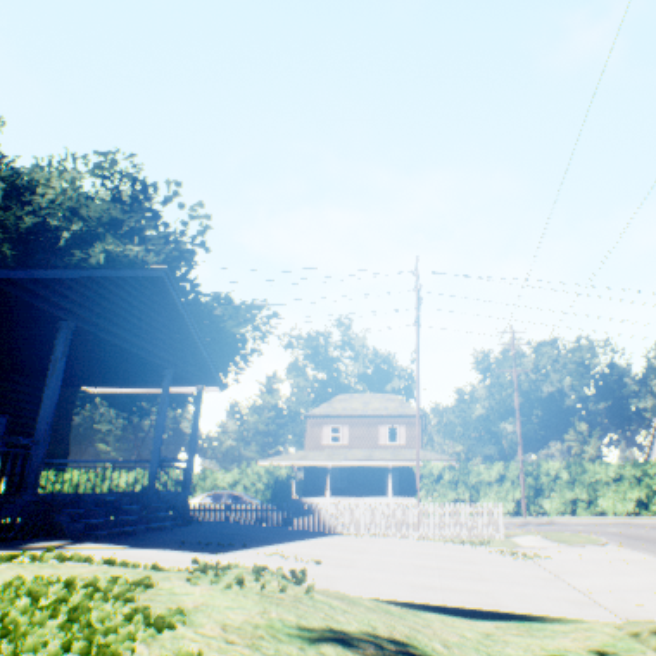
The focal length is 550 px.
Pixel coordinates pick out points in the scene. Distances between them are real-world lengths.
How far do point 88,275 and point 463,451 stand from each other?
2679 inches

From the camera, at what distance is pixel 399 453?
156ft

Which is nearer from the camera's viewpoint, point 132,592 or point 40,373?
point 132,592

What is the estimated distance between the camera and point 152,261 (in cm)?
5747

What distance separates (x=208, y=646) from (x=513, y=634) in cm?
447

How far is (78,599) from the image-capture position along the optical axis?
5.38m

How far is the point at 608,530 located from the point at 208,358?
1836cm

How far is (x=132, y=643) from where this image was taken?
12.9 ft

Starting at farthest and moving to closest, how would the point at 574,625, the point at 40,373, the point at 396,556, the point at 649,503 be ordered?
1. the point at 649,503
2. the point at 40,373
3. the point at 396,556
4. the point at 574,625

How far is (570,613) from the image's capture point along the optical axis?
771 centimetres

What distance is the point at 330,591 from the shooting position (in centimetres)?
770

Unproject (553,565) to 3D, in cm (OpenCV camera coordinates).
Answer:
(548, 568, 1305)

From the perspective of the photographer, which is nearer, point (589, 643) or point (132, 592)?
point (132, 592)

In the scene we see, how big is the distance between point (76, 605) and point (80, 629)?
690 millimetres

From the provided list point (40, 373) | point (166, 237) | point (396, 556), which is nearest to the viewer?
point (396, 556)

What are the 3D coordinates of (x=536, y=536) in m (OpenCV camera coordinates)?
(7.80, 7.65, 20.09)

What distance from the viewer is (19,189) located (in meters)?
61.4

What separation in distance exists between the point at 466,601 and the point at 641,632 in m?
2.36

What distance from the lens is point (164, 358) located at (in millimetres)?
16920

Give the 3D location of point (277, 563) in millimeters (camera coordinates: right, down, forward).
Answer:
(-793, 4175, 10491)

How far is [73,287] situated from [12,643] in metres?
9.60

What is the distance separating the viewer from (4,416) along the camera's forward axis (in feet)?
60.0
